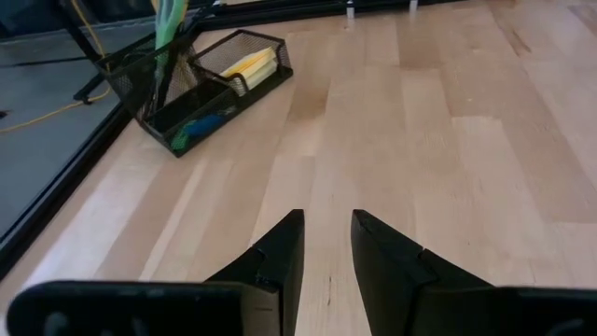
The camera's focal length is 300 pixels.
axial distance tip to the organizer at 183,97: 12.2 in
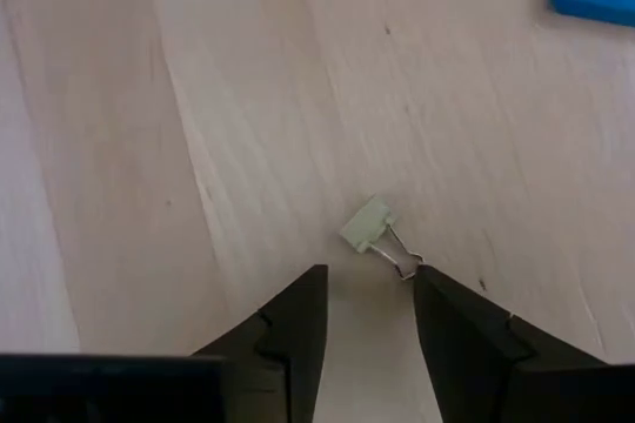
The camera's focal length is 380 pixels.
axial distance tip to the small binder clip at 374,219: 0.3 in
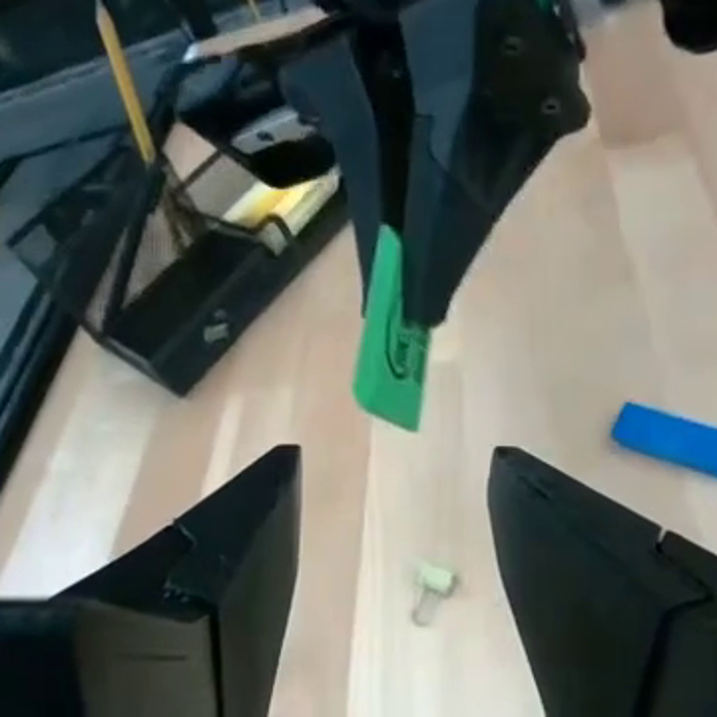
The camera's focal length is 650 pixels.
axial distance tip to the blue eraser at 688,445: 5.8 in
